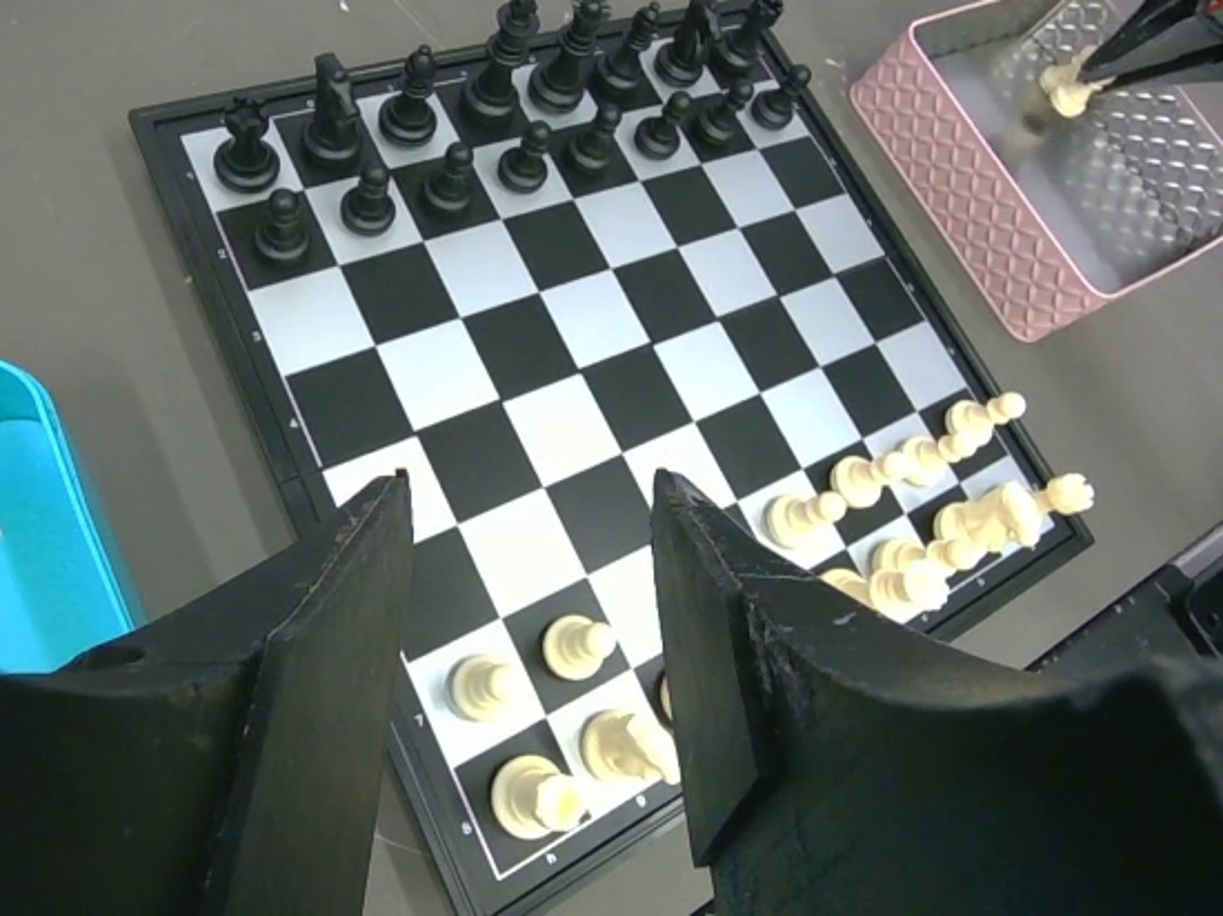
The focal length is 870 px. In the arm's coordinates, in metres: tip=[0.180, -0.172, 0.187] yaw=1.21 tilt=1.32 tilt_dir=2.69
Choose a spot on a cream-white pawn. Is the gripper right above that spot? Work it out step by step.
Cream-white pawn: at (539, 803)
Going straight down, the gripper lands at: (386, 641)
Gap right in the picture: about 0.039 m
Gap up in the picture: about -0.050 m
Picture right, in the arm's axes = (cos(yaw), sin(yaw)) = (cos(1.21), sin(1.21)) = (0.353, 0.936)
Picture up, in the arm's axes = (-sin(yaw), cos(yaw)) = (-0.936, 0.353)
Move = gap right * picture right + gap up * picture up = 0.039 * (0.353, 0.936) + (-0.050) * (-0.936, 0.353) = (0.061, 0.019) m
Target = tip + move = (0.180, -0.172) + (0.061, 0.019) = (0.241, -0.153) m
Length of the move = sqrt(0.061^2 + 0.019^2) = 0.064 m
Lined up (within 0.02 m)? 0.064 >= 0.02, so no
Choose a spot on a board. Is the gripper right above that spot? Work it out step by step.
Board: at (721, 316)
Going straight down, the gripper lands at: (386, 641)
Gap right in the picture: about 0.130 m
Gap up in the picture: about 0.136 m
Picture right, in the arm's axes = (cos(yaw), sin(yaw)) = (cos(1.21), sin(1.21)) = (0.353, 0.936)
Picture up, in the arm's axes = (-sin(yaw), cos(yaw)) = (-0.936, 0.353)
Move = gap right * picture right + gap up * picture up = 0.130 * (0.353, 0.936) + 0.136 * (-0.936, 0.353) = (-0.081, 0.170) m
Target = tip + move = (0.180, -0.172) + (-0.081, 0.170) = (0.099, -0.002) m
Length of the move = sqrt((-0.081)^2 + 0.170^2) = 0.188 m
Lined up (within 0.02 m)? 0.188 >= 0.02, so no
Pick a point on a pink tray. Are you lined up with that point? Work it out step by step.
Pink tray: at (988, 176)
Going straight down, the gripper lands at: (386, 641)
Gap right in the picture: about 0.275 m
Gap up in the picture: about 0.226 m
Picture right, in the arm's axes = (cos(yaw), sin(yaw)) = (cos(1.21), sin(1.21)) = (0.353, 0.936)
Picture up, in the arm's axes = (-sin(yaw), cos(yaw)) = (-0.936, 0.353)
Move = gap right * picture right + gap up * picture up = 0.275 * (0.353, 0.936) + 0.226 * (-0.936, 0.353) = (-0.114, 0.337) m
Target = tip + move = (0.180, -0.172) + (-0.114, 0.337) = (0.066, 0.165) m
Length of the move = sqrt((-0.114)^2 + 0.337^2) = 0.356 m
Lined up (within 0.02 m)? 0.356 >= 0.02, so no
